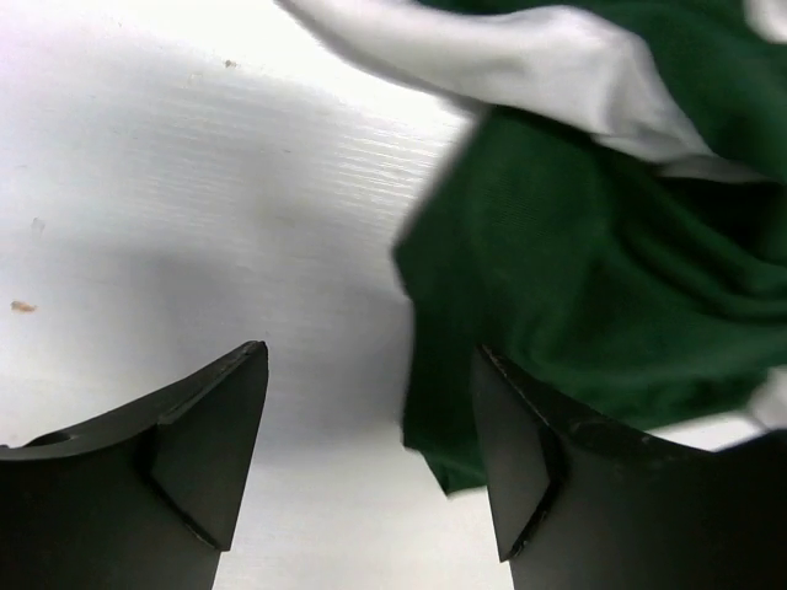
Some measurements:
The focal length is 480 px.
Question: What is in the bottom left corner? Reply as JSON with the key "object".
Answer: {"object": "dark gripper finger"}

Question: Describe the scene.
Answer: A wrist or gripper camera looks down at a pale surface with a few small brownish specks on it. Dark green fabric with a white strip of fabric across it lies on the right side. Two dark gripper fingers reach in from the bottom corners.

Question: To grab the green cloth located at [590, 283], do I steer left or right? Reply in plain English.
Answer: From the hand's current position, the green cloth located at [590, 283] is to the right.

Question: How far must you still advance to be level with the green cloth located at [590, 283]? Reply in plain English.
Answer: Moving straight along its axis, the tool tip reaches the level of the green cloth located at [590, 283] after 29 mm.

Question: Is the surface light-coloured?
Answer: Yes, the surface is white or pale grey.

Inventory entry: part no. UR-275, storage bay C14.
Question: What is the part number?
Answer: UR-275

